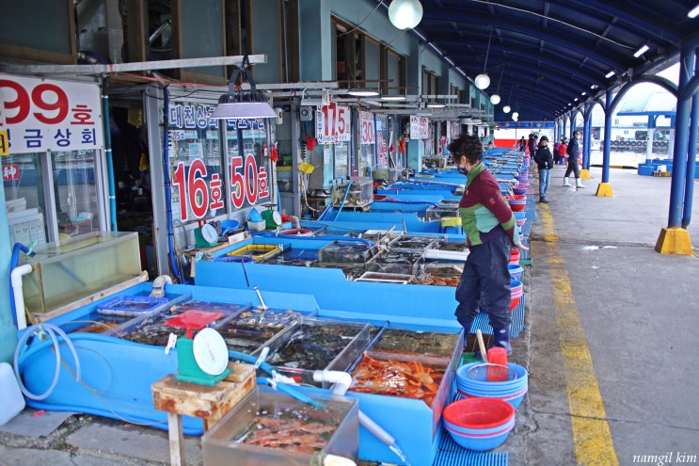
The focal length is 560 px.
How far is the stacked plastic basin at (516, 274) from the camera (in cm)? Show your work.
Edge pixels: (514, 263), (514, 283)
True span ~ 22.3 cm
Span in pixels = 283 - 263 = 20 px
Distance = focal length * true span / span in pixels = 560 * 22.3 / 20 = 624.4 cm
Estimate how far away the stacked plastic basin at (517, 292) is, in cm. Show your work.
Edge pixels: (512, 277), (511, 310)
True span ~ 35.6 cm
Span in pixels = sqrt((512 - 511)**2 + (310 - 277)**2) = 33 px
Distance = focal length * true span / span in pixels = 560 * 35.6 / 33 = 604.1 cm
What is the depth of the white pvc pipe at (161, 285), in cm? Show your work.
Edge pixels: (167, 274), (153, 297)
True span ~ 25.8 cm
Span in pixels = sqrt((167 - 153)**2 + (297 - 274)**2) = 27 px
Distance = focal length * true span / span in pixels = 560 * 25.8 / 27 = 535.1 cm
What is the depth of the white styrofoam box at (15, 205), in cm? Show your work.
Edge pixels: (6, 207), (26, 203)
True span ~ 17.5 cm
Span in pixels = sqrt((26 - 6)**2 + (207 - 203)**2) = 20 px
Distance = focal length * true span / span in pixels = 560 * 17.5 / 20 = 490.0 cm
